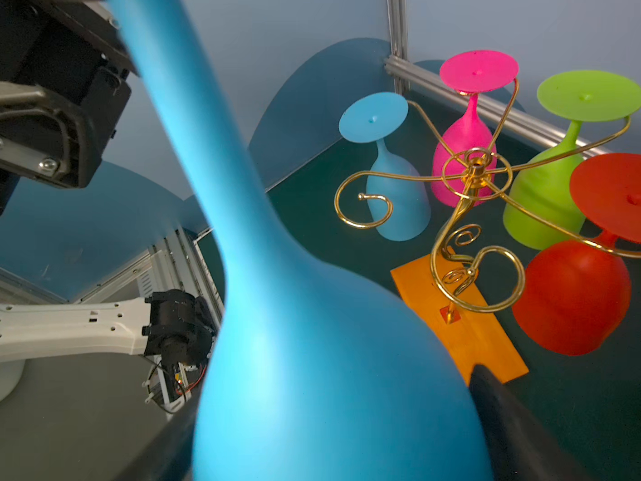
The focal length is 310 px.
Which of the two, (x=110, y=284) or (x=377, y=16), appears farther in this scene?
(x=110, y=284)

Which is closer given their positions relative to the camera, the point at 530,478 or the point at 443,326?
the point at 530,478

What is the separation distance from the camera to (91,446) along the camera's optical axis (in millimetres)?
576

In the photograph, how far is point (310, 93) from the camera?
749mm

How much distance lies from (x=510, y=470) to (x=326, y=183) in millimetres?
697

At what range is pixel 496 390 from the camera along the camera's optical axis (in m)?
0.082

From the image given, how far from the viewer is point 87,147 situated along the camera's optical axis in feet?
0.561

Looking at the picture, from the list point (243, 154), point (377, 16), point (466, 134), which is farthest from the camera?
point (377, 16)

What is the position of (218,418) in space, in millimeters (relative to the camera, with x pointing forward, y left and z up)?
(66, 20, -33)

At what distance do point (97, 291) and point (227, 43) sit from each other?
0.611 meters

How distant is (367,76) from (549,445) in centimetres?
87.4

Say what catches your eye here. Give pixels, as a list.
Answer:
- red glass (573, 298)

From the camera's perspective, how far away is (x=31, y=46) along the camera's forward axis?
0.168 m

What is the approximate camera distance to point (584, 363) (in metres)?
0.422

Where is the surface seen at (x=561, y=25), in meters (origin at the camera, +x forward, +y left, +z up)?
(0.454, -0.405, 0.337)

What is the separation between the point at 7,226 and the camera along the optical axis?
61.6 centimetres

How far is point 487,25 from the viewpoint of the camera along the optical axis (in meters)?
0.558

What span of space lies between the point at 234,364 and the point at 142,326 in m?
0.476
